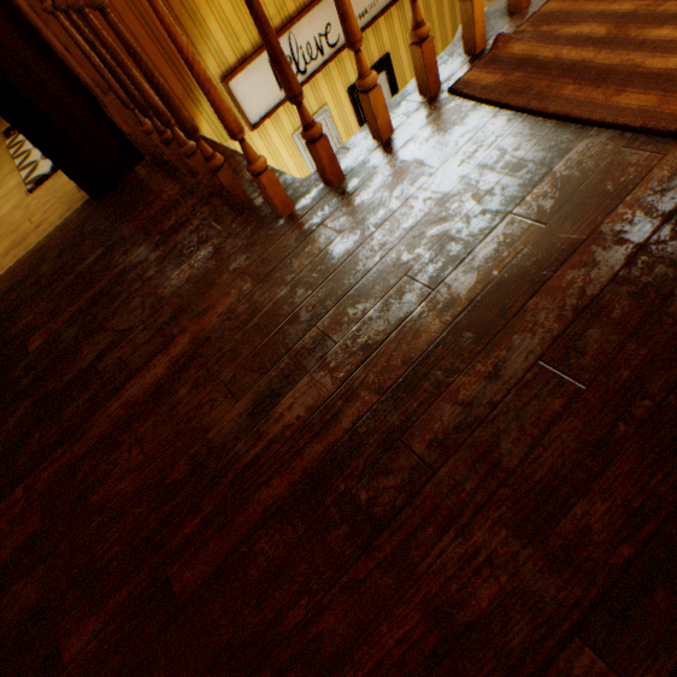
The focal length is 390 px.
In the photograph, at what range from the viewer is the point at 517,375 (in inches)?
42.3

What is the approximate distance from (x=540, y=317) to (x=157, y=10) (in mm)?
1533

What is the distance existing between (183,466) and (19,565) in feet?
2.45

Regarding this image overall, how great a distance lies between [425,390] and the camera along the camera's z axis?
1.15 metres

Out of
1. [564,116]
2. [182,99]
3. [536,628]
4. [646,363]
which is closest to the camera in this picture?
[536,628]

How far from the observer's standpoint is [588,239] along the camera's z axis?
1211 mm

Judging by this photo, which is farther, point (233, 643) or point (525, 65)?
point (525, 65)

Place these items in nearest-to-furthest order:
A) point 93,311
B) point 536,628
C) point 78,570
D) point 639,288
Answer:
point 536,628, point 639,288, point 78,570, point 93,311

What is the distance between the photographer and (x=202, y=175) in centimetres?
219

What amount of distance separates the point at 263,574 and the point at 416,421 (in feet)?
1.99

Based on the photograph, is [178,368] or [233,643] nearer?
[233,643]

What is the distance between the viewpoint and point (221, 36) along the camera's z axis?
294 centimetres

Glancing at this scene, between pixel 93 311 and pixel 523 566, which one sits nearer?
pixel 523 566

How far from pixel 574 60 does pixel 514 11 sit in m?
0.69

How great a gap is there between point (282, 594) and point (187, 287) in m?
1.43

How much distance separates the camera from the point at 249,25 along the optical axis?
3021 millimetres

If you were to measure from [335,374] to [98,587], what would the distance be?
1040 mm

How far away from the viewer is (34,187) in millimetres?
3680

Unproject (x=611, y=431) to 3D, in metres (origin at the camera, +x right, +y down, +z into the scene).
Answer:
(0.66, 0.23, 0.92)

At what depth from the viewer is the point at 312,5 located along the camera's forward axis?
3168mm

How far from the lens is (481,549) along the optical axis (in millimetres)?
893

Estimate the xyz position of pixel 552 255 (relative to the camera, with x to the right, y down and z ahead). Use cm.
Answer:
(68, -26, 123)

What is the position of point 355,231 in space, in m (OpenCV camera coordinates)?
(0.07, -0.45, 1.65)
